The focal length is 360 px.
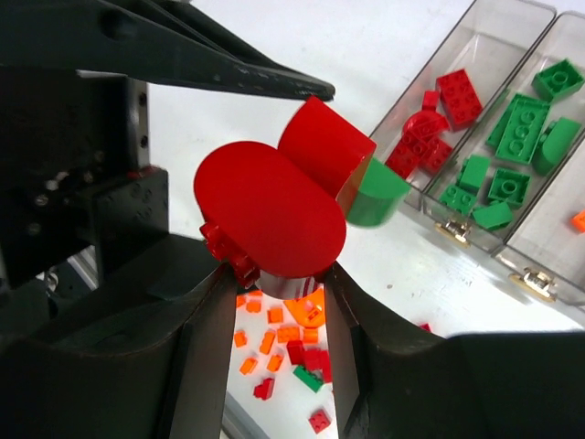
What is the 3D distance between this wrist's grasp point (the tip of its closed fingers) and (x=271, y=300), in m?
0.281

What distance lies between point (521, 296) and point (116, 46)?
38.2 cm

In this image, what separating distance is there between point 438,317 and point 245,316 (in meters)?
0.213

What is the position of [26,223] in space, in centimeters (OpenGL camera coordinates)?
(-10.0, -0.1, -13.3)

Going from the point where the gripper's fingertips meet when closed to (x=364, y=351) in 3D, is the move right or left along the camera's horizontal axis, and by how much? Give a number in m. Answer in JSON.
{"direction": "right", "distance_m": 0.017}

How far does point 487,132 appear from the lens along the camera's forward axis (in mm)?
388

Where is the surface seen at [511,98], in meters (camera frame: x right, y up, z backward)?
(0.238, 0.136, -0.391)

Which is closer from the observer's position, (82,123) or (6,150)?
(6,150)

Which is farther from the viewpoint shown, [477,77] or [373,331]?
[477,77]

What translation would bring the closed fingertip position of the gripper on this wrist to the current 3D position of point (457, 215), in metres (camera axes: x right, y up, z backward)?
(0.152, 0.025, -0.174)

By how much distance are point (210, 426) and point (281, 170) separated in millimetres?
88

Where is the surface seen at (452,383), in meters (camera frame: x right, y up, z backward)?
(0.015, -0.015, -0.034)

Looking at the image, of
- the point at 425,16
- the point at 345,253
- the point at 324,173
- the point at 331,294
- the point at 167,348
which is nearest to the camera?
the point at 167,348

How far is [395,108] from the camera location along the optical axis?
0.378m

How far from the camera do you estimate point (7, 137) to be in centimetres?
11.5

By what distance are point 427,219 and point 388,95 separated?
0.534ft

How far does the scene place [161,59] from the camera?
11.1 cm

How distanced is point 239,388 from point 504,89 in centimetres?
41.5

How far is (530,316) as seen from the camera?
33.8cm

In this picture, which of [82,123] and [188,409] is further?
[82,123]

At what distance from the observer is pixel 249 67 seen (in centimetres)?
12.4

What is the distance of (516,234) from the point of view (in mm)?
359

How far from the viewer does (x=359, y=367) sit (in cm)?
6.4

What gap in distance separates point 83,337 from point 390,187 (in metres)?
0.135

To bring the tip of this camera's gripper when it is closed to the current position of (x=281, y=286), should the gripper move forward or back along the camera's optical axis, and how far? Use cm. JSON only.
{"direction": "back", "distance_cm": 2.0}

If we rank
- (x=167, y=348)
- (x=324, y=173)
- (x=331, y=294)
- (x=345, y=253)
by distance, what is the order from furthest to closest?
1. (x=345, y=253)
2. (x=324, y=173)
3. (x=331, y=294)
4. (x=167, y=348)

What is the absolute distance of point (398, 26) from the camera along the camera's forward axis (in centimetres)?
46.2
